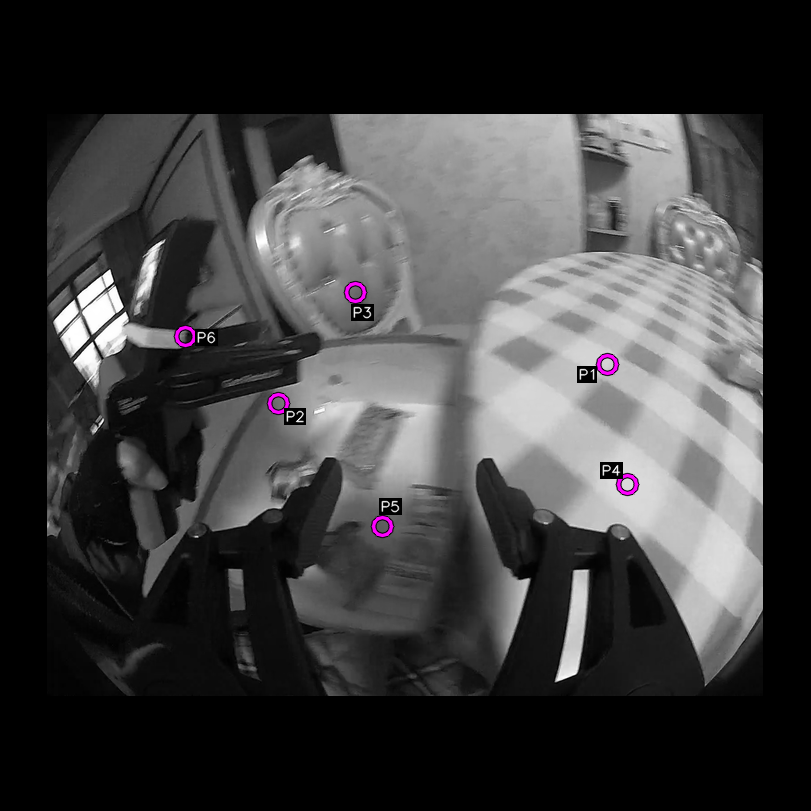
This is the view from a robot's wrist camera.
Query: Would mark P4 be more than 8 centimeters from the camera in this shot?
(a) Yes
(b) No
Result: (a) Yes
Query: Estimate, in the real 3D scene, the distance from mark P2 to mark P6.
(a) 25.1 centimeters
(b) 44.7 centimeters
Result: (a) 25.1 centimeters
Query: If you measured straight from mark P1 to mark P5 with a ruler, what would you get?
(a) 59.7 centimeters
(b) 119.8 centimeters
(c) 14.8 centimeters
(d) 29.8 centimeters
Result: (d) 29.8 centimeters
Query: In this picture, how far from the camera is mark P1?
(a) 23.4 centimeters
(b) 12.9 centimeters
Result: (a) 23.4 centimeters
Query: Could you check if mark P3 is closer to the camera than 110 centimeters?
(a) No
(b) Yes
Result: (b) Yes
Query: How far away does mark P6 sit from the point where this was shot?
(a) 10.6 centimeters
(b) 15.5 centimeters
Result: (a) 10.6 centimeters
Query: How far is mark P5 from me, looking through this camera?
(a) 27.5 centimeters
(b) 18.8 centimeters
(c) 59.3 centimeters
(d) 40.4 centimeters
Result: (a) 27.5 centimeters
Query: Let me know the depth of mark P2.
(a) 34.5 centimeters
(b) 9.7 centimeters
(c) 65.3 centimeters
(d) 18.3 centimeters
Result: (a) 34.5 centimeters
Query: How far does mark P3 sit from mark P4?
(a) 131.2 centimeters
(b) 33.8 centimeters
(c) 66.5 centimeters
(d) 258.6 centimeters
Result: (c) 66.5 centimeters
